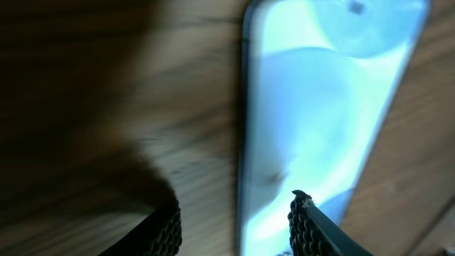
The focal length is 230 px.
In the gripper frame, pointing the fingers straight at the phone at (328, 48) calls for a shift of 3.4 centimetres right and 6.2 centimetres up.
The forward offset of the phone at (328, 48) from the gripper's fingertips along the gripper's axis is 1.0 centimetres.
